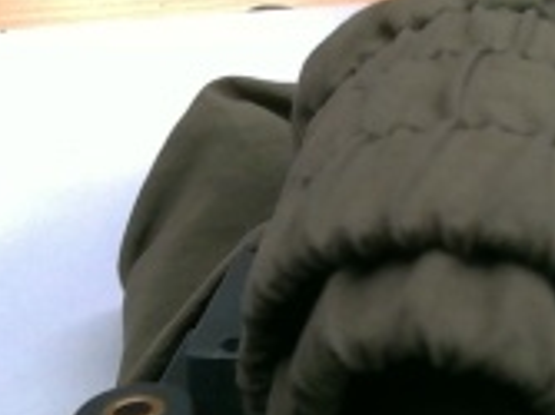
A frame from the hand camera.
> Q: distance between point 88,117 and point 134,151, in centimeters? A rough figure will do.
2 centimeters
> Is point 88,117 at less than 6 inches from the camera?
no
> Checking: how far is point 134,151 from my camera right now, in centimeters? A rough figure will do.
27 centimeters
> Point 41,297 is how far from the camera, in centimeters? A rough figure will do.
21 centimeters
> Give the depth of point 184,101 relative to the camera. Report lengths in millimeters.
294 millimeters
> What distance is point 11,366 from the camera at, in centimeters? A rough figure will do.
19 centimeters
